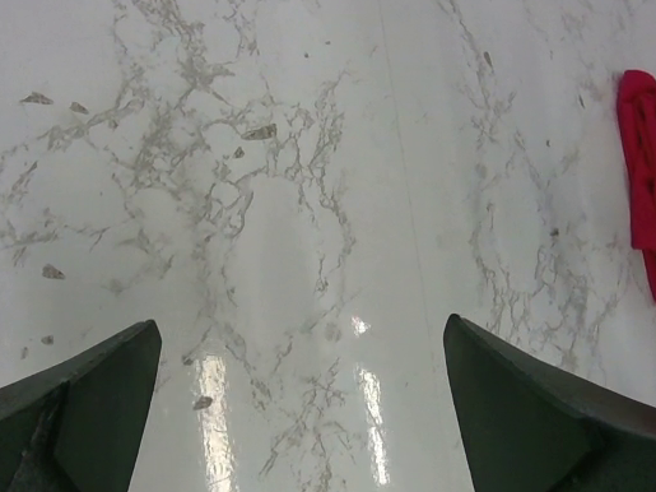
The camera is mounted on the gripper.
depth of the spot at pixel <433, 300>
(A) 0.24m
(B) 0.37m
B
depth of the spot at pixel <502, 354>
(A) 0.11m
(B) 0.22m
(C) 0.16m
A
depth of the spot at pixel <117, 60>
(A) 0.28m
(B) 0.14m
A
